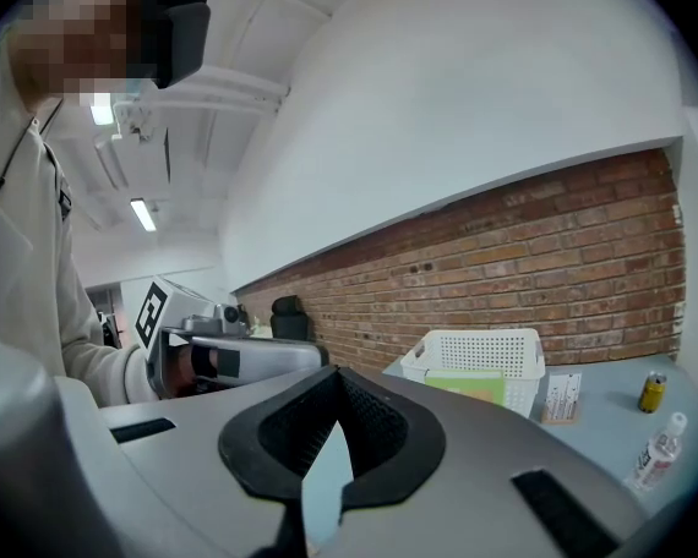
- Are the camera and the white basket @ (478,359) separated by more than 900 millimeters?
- No
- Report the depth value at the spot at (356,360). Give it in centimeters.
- Looks like 122.2 centimeters.
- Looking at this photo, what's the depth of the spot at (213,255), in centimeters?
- The spot at (213,255) sits about 345.2 centimeters away.
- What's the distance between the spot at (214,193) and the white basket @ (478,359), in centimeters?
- approx 366.6 centimeters
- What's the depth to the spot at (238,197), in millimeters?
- 2177 millimeters from the camera.
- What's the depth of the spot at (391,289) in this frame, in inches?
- 37.2 inches from the camera.
